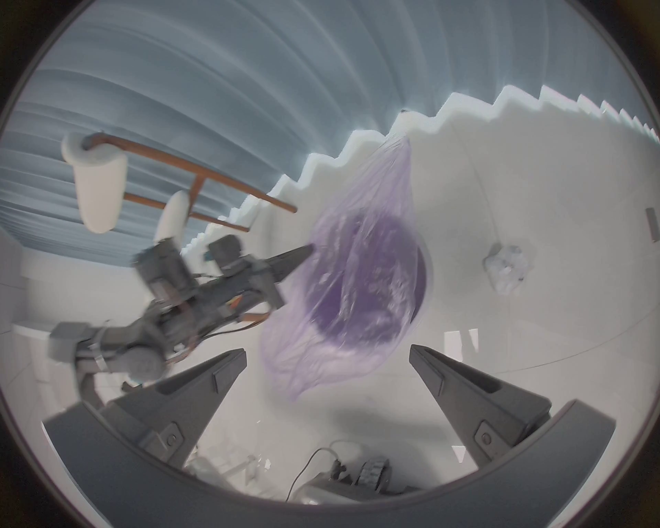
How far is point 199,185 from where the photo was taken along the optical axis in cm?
40.7

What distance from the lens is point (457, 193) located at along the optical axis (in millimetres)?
386

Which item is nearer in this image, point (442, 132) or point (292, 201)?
point (442, 132)

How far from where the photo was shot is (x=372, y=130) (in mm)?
494

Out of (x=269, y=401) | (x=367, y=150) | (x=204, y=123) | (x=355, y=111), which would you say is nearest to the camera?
(x=204, y=123)

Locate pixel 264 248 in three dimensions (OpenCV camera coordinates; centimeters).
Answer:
(-29.2, -7.8, 78.1)

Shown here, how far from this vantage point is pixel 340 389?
0.496 metres

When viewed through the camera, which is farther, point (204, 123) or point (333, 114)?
point (333, 114)

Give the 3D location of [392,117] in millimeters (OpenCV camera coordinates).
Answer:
(198, -462, 438)

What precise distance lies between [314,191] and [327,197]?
65mm

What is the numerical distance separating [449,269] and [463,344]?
0.190m

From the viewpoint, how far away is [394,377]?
1.376 ft

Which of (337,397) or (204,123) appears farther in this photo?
(337,397)

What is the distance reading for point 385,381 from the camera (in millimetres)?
431

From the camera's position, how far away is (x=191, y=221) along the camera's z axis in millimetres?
1050

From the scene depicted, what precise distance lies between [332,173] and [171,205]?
0.531 metres

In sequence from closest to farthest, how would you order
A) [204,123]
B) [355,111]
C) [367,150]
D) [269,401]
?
1. [204,123]
2. [355,111]
3. [367,150]
4. [269,401]

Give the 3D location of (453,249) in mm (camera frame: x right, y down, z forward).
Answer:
(310, -39, 387)

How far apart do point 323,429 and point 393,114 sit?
1.089 meters

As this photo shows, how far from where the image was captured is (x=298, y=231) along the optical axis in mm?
678

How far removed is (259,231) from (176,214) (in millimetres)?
498

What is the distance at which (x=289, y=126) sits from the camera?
0.490 m

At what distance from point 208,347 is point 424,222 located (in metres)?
1.444
